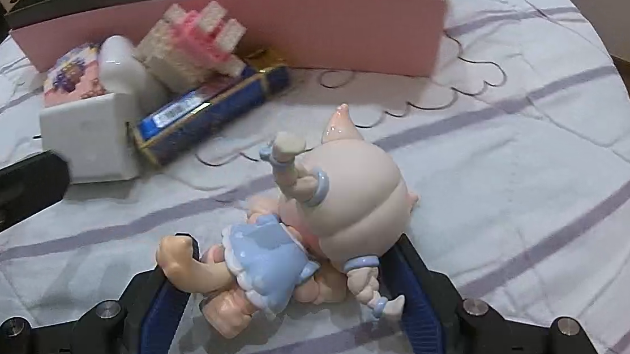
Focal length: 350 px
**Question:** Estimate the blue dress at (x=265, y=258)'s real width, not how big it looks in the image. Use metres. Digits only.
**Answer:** 0.027

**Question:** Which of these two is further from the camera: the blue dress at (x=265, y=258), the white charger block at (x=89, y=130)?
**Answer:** white charger block

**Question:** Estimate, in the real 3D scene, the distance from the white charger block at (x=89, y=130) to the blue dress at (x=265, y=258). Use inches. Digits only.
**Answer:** 4.0

